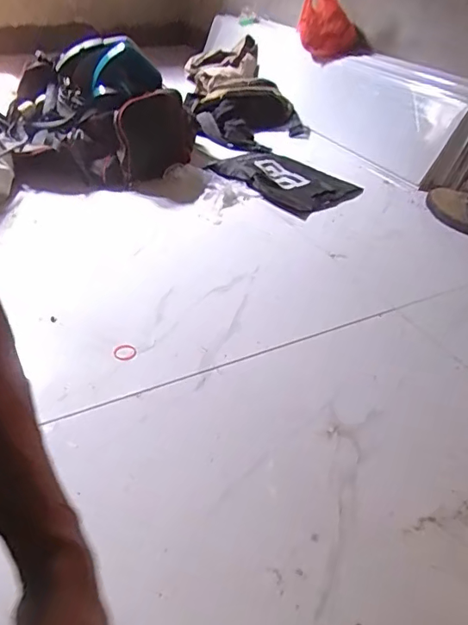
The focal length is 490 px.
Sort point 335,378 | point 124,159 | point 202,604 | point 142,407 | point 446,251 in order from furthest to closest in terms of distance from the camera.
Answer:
point 124,159
point 446,251
point 335,378
point 142,407
point 202,604

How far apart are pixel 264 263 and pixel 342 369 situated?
304mm

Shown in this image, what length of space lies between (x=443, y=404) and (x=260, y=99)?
1.13 metres

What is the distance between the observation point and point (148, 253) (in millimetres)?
972

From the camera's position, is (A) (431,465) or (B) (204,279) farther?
(B) (204,279)

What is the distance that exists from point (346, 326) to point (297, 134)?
0.91 meters

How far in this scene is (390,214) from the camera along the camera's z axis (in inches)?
44.08

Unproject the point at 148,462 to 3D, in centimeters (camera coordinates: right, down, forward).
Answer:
(-9.7, 17.0, 55.9)

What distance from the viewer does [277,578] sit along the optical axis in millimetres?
474

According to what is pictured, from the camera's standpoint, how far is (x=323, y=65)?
1519 millimetres

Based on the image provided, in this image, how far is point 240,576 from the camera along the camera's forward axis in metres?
0.47

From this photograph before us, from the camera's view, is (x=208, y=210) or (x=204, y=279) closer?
(x=204, y=279)

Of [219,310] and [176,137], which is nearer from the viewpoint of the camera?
[219,310]

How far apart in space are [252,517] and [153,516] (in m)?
0.10

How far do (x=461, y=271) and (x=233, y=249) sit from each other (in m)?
0.44

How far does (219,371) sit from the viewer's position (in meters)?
0.69

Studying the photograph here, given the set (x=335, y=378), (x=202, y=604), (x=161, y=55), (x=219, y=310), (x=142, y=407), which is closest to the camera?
(x=202, y=604)

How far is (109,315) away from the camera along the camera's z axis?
2.661ft

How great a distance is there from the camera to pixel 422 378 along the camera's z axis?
2.304 feet

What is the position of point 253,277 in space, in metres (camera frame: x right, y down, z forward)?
(0.036, -0.065, 0.904)

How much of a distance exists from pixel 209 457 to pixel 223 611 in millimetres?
162

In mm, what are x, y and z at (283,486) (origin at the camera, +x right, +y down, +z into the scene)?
(55, 193, 551)

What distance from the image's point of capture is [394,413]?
647mm
